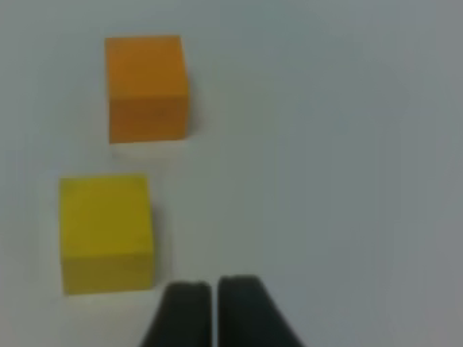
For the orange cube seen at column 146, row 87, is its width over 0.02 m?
Yes.
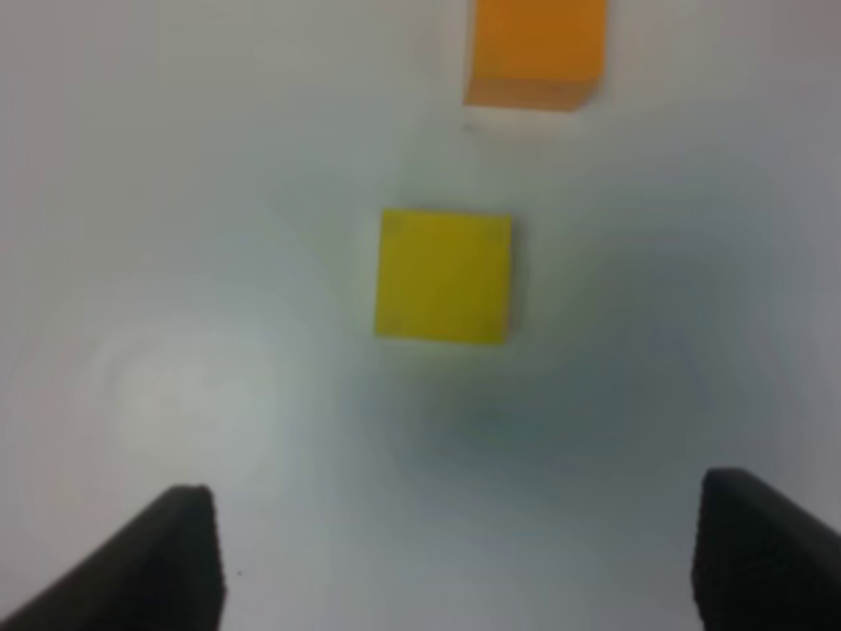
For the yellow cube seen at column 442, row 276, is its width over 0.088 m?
No.
